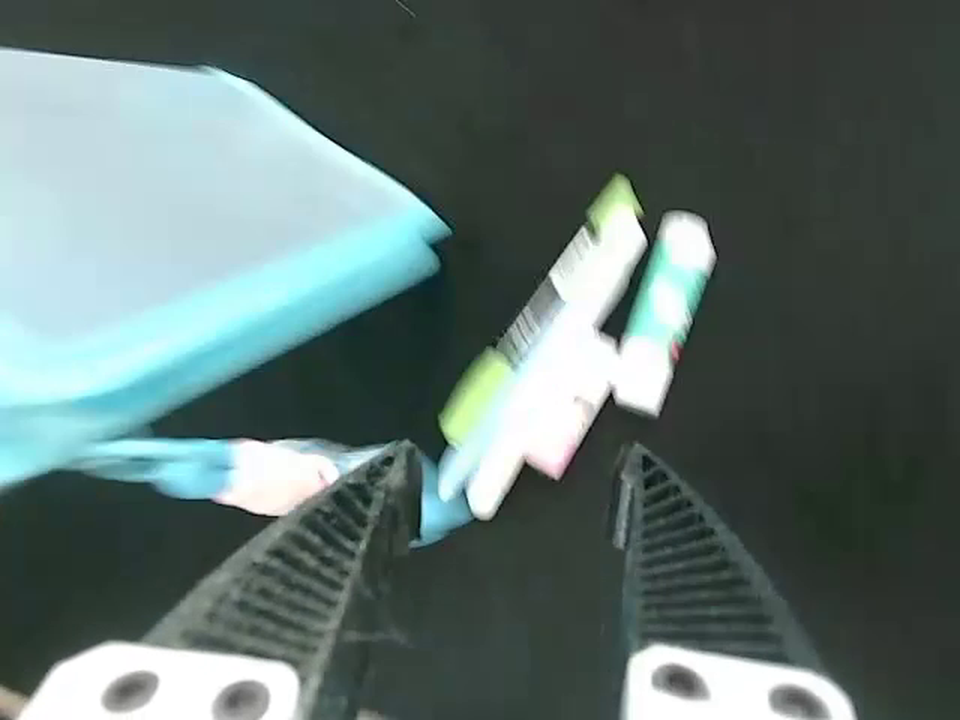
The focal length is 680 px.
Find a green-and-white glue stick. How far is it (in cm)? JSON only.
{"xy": [681, 255], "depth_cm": 30.4}
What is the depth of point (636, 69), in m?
0.314
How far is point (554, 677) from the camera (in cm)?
29.6
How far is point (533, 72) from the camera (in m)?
0.310
